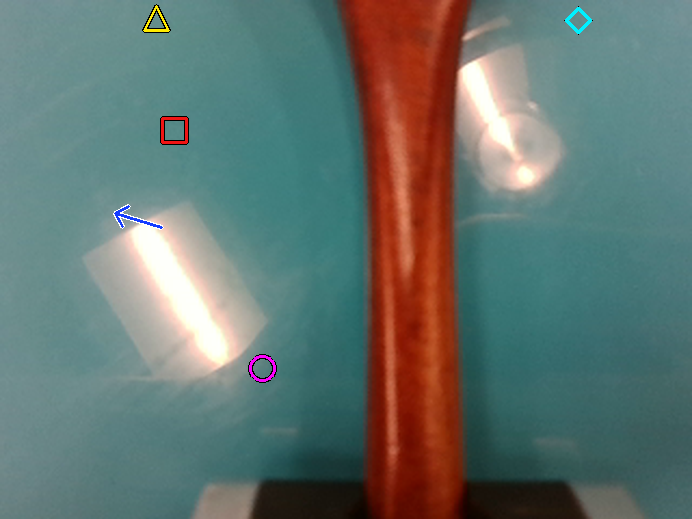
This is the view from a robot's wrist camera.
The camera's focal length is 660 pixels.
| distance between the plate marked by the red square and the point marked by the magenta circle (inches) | 1.1 |
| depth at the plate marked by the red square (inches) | 2.9 |
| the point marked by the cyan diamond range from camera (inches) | 3.0 |
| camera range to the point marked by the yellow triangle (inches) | 2.9 |
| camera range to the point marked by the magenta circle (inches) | 3.0 |
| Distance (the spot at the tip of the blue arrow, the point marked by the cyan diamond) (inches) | 2.3 |
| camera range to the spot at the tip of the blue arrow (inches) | 3.0 |
